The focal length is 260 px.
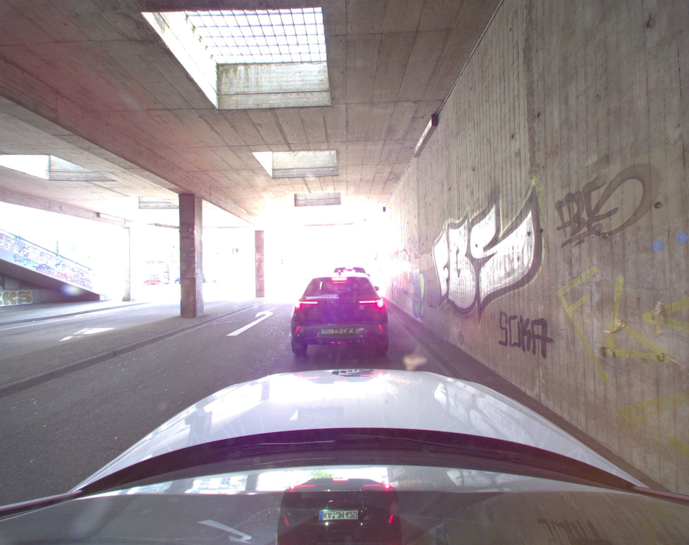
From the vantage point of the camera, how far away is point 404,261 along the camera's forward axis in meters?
9.27

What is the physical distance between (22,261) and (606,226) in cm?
1972

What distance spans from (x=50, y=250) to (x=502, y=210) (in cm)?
2191

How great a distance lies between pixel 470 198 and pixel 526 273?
1785mm

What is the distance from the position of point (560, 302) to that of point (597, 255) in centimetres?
57

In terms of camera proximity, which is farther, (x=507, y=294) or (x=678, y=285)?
(x=507, y=294)

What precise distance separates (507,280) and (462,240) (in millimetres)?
1420

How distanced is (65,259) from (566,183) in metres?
22.9

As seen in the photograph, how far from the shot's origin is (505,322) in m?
3.33

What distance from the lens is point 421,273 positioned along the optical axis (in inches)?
284

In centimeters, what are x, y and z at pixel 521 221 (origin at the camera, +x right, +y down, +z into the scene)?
(201, -58, 302)

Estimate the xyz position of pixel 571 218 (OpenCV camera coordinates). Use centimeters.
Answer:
(204, -48, 237)

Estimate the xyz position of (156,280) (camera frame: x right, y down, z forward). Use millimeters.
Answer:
(-33213, 1590, 44454)

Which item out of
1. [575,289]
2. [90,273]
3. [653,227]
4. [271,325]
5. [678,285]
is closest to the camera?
[678,285]

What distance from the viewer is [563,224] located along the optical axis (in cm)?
245

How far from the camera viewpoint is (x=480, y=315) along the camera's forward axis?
401 centimetres

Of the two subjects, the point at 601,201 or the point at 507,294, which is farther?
the point at 507,294

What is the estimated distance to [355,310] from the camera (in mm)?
4523

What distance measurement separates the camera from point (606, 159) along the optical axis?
2.04m

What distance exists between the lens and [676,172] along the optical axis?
1.60 m

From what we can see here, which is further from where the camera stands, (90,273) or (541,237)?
(90,273)

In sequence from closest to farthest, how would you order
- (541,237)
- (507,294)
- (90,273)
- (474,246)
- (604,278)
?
1. (604,278)
2. (541,237)
3. (507,294)
4. (474,246)
5. (90,273)

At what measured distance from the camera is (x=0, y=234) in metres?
10.3
